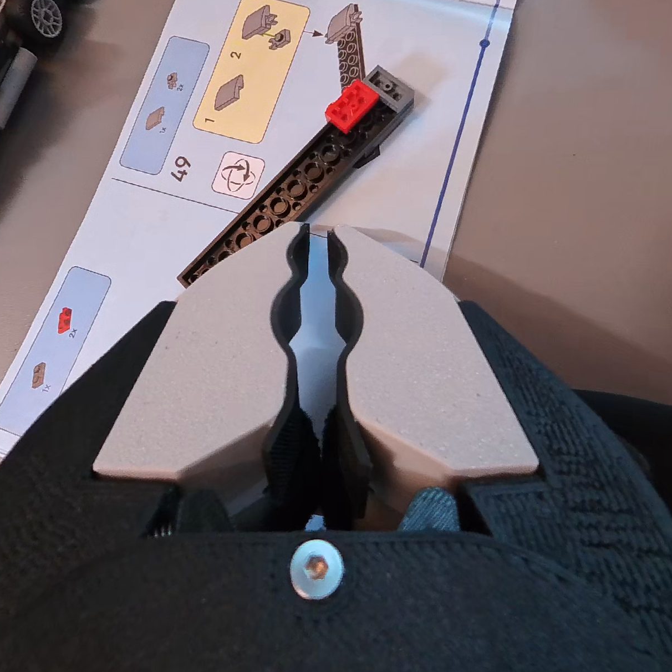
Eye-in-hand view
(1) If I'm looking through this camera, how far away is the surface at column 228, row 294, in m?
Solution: 0.096 m
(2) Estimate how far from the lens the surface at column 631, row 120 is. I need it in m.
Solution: 0.139 m
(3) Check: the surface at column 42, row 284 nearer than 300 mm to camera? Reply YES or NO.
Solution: YES
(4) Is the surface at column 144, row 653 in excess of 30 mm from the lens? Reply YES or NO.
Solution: YES
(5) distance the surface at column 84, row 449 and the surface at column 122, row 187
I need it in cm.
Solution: 11.8 cm
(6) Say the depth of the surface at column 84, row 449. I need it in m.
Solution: 0.068 m
